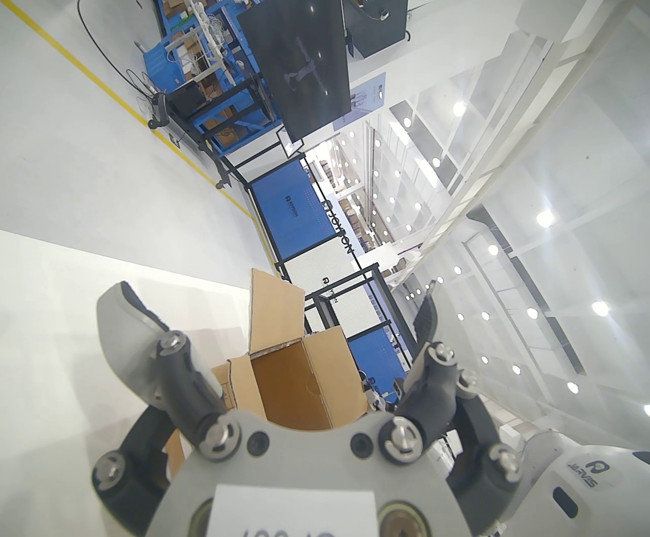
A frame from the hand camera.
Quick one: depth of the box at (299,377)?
~587 mm
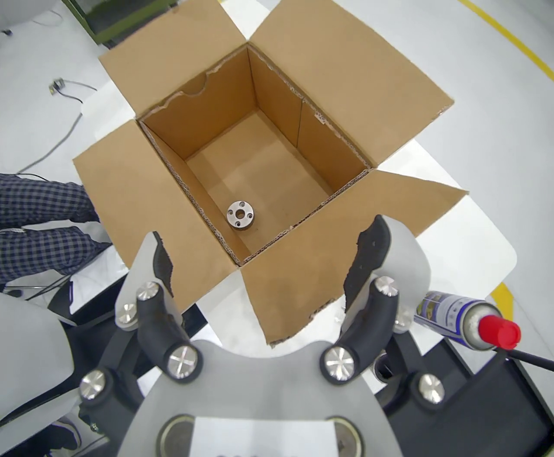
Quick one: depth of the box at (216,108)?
~417 mm
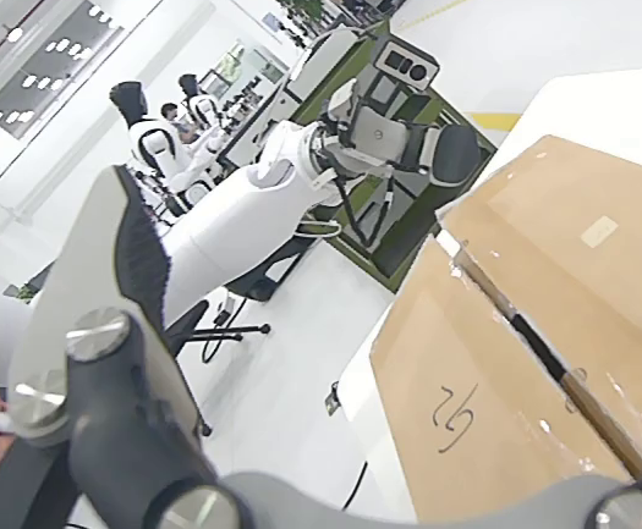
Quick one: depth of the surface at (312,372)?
~2673 mm
